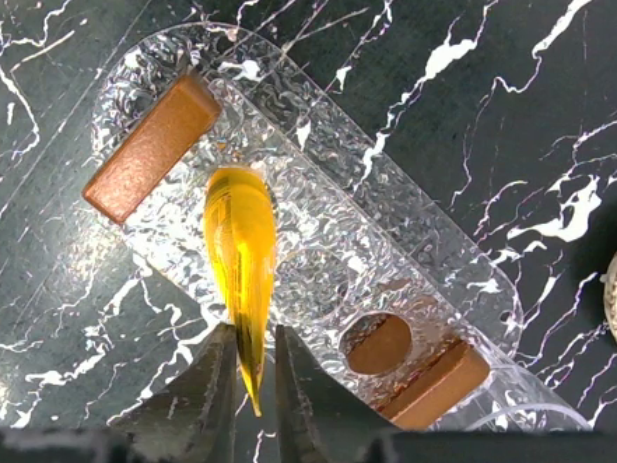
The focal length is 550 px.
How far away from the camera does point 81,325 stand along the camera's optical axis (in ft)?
0.995

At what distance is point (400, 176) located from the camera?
304 mm

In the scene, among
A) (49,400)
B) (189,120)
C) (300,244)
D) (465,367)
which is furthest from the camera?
(49,400)

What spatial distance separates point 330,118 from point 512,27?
0.101 meters

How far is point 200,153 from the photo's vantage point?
20.8cm

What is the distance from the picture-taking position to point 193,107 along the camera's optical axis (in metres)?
0.194

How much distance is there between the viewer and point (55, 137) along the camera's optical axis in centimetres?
26.7

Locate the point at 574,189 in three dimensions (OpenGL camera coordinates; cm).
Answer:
(15.2, 2.4, -32.8)

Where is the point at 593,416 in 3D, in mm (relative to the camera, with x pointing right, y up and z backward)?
(202, -131, -394)

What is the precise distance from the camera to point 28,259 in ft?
0.934

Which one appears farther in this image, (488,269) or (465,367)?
(488,269)

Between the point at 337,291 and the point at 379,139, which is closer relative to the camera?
the point at 337,291

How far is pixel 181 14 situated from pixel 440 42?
128 mm

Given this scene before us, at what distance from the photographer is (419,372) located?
0.264m

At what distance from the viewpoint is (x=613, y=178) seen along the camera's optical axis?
12.97 inches

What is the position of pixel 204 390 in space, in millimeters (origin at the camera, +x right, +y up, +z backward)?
(-18, -28, -94)

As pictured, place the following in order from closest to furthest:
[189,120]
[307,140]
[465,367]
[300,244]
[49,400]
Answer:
1. [189,120]
2. [300,244]
3. [465,367]
4. [307,140]
5. [49,400]

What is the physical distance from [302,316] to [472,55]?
159 mm

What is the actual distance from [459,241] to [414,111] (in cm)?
8.1

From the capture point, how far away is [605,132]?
0.318 meters

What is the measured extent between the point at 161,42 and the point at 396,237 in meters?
0.161

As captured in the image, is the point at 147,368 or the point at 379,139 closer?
the point at 379,139

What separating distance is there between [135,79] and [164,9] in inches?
1.37
